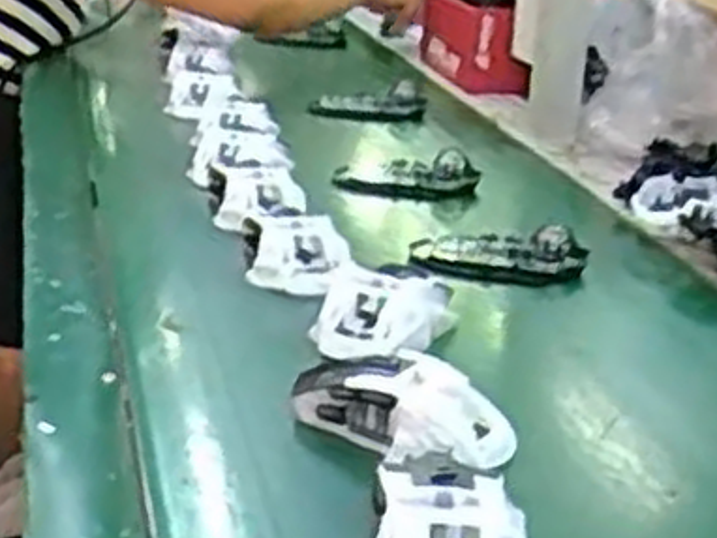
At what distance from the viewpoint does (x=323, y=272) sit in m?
0.816

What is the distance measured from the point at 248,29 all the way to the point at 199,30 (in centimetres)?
8.0

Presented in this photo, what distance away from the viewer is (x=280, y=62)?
5.322 ft

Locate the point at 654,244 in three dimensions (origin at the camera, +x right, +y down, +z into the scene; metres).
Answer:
(0.213, -0.017, 0.945)

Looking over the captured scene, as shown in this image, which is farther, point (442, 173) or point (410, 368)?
point (442, 173)

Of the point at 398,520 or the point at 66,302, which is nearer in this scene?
the point at 398,520

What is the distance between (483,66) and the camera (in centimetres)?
134.4

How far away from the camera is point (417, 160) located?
3.493 feet

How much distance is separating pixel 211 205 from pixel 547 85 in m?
0.445

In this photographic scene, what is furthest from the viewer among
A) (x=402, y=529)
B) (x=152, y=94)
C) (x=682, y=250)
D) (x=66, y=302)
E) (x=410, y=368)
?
(x=152, y=94)

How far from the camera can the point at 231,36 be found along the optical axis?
60.13 inches

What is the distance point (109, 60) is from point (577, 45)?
0.515m

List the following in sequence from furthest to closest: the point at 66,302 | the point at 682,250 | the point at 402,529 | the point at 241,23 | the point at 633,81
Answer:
the point at 241,23 > the point at 633,81 > the point at 682,250 > the point at 66,302 > the point at 402,529

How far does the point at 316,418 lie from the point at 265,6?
91.8 centimetres

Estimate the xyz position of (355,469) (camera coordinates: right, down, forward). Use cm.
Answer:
(-0.1, 9.4, 60.4)

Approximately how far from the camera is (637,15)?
116.0 centimetres

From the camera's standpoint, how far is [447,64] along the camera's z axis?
1468 millimetres

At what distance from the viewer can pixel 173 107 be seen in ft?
4.105

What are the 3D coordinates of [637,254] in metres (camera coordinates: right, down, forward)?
(0.201, -0.011, 0.944)

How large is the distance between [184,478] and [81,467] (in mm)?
50

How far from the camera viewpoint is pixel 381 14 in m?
1.574

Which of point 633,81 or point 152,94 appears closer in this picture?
point 633,81

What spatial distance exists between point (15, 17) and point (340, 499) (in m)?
0.993
